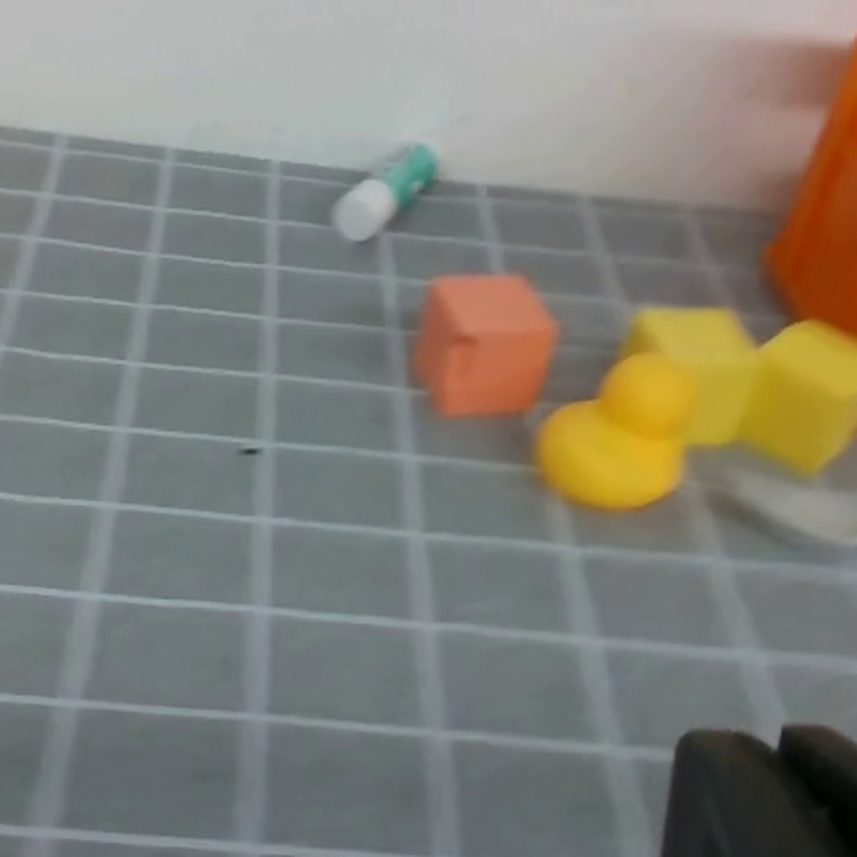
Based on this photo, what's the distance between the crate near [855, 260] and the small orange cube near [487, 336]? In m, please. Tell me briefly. Around 0.163 m.
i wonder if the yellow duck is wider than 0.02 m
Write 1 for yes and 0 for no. 1
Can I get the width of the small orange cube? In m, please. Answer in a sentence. My estimate is 0.051 m.
